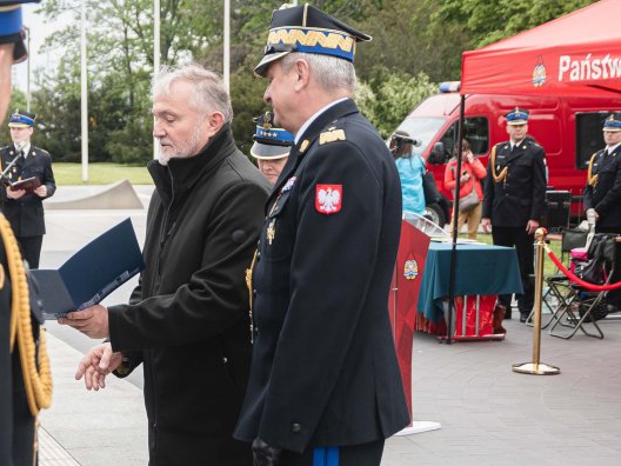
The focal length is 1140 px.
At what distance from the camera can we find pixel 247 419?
3285 millimetres

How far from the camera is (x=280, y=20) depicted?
3664mm

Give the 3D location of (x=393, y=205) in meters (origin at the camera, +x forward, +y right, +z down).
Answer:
(3.29, 0.24, -0.08)

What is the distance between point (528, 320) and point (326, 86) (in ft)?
31.2

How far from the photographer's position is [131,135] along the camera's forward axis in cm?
5961

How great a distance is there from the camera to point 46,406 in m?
2.06

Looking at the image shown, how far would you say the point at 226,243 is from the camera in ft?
12.4

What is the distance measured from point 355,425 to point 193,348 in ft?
2.84

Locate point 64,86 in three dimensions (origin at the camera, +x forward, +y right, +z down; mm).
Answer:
(62723, -13644, -8122)

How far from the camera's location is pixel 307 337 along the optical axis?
311 cm

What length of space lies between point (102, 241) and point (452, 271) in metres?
7.68

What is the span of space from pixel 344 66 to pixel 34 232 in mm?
9600

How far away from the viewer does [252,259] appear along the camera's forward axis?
379 cm

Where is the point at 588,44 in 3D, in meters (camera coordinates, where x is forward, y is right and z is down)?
(8.98, 2.13, -1.45)

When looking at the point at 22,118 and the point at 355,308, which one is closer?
the point at 355,308

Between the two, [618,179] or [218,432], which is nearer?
[218,432]

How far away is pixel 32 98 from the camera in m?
61.7

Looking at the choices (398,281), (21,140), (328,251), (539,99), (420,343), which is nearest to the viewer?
(328,251)

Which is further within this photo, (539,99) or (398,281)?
(539,99)

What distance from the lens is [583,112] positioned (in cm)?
2292

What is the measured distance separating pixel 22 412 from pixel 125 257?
1916mm

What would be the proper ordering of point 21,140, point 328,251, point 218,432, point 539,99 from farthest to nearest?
1. point 539,99
2. point 21,140
3. point 218,432
4. point 328,251

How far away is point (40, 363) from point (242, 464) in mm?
1851
